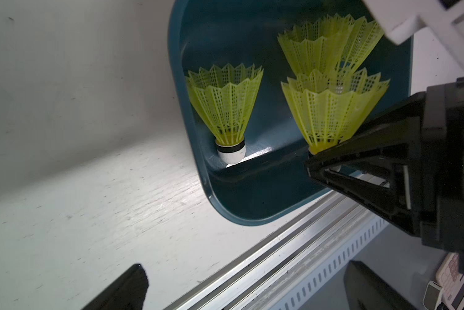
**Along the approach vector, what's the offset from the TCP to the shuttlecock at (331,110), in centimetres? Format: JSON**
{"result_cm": 7.6}

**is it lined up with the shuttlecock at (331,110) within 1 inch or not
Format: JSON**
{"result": false}

